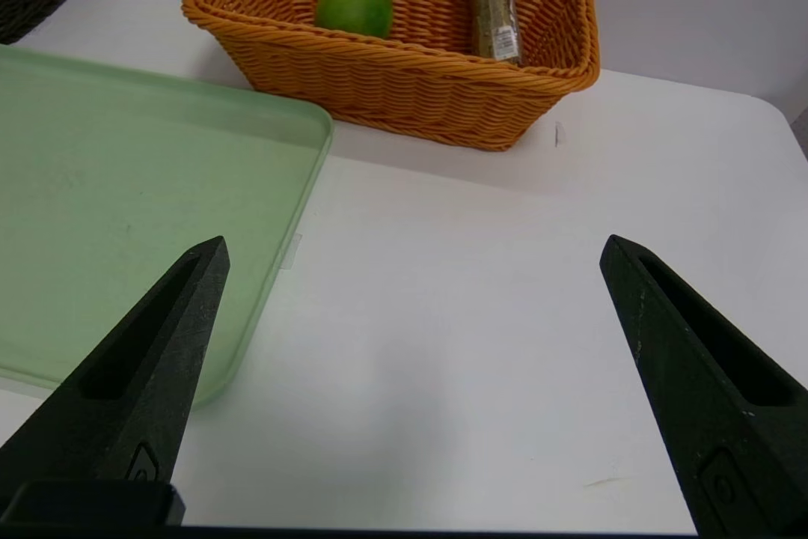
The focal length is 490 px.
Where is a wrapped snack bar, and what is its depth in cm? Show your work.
Pixel: (495, 26)
Opposite edges: (473, 32), (518, 31)
Span in pixels = √((518 - 473)² + (32 - 31)²) = 45 px
True span ≈ 3.7 cm
Depth = focal length × true span / span in pixels = 490 × 3.7 / 45 = 40.3 cm
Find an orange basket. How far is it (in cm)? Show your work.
Pixel: (413, 90)
Opposite edges: (244, 75), (598, 75)
Span in pixels = 598 - 244 = 354 px
True span ≈ 26.3 cm
Depth = focal length × true span / span in pixels = 490 × 26.3 / 354 = 36.4 cm
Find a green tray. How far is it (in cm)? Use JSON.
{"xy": [37, 188], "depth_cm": 33.7}
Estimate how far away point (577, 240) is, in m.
0.35
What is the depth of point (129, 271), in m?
0.30
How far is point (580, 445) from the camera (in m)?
0.26
